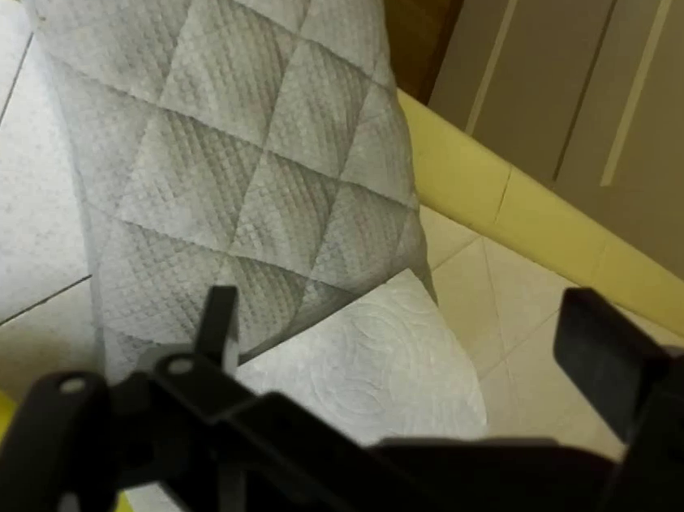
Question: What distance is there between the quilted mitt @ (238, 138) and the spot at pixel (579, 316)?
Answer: 14.6 cm

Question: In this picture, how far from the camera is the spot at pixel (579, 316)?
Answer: 15.4 cm

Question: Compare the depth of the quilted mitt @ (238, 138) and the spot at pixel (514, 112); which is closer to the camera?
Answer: the quilted mitt @ (238, 138)

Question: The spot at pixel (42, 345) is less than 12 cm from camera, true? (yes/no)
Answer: no

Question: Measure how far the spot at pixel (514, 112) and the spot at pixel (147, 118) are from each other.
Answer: 112.8 cm

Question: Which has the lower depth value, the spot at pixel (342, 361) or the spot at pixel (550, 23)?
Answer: the spot at pixel (342, 361)

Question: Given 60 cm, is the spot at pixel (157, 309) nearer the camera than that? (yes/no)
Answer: yes

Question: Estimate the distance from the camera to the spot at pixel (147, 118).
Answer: 21.6 cm

